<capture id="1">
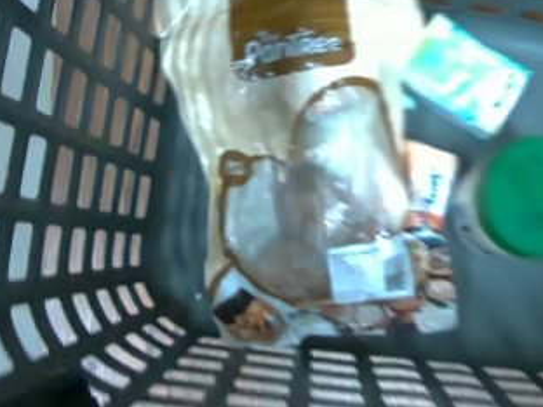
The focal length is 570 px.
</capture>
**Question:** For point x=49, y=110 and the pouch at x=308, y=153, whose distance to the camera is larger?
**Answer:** pouch at x=308, y=153

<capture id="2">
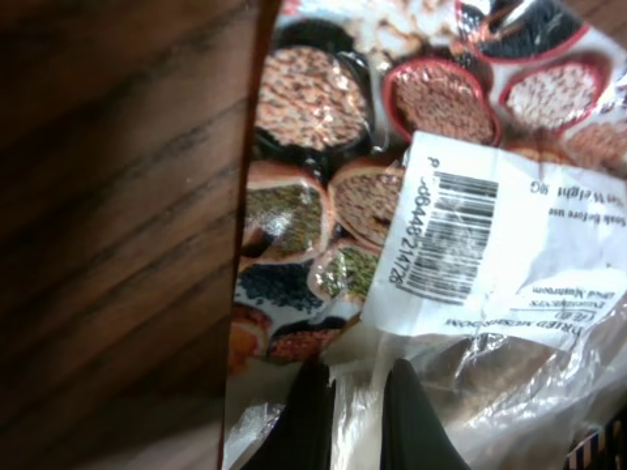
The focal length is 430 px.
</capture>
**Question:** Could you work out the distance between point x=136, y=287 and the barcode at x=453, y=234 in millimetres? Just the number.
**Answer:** 58

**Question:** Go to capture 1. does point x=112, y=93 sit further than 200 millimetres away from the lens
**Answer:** yes

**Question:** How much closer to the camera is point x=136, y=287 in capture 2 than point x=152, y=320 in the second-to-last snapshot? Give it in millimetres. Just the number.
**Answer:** 277

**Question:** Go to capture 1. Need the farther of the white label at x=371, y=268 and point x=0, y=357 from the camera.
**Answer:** white label at x=371, y=268

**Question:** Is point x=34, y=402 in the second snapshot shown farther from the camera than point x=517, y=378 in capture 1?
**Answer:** no

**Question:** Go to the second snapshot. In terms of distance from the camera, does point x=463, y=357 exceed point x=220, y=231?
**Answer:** yes

